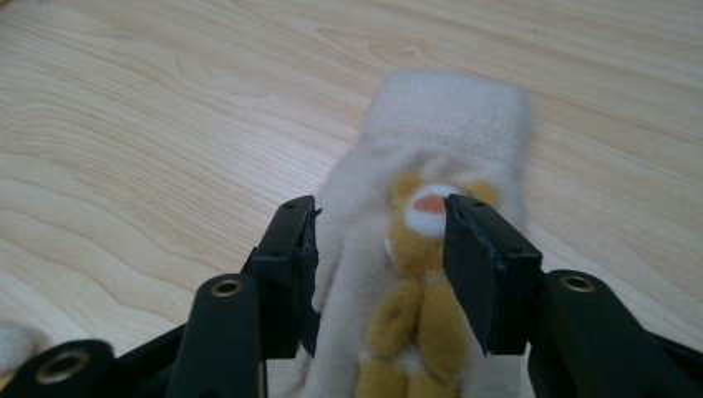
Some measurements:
The camera depth at the spot at pixel <669, 286> is 14 centimeters.
Measured from the camera, the spot at pixel <204, 232> is 17 centimeters away.
The distance between the lens and the spot at pixel <433, 269> is 13 centimeters.
The range from the camera to the spot at pixel <367, 174> is 16 centimeters.
The spot at pixel <390, 317> lies at roughly 13 centimeters from the camera.
In camera coordinates, the spot at pixel <340, 145> has a depth of 19 centimeters.
Measured from the camera, the spot at pixel <33, 272> is 17 centimeters away.
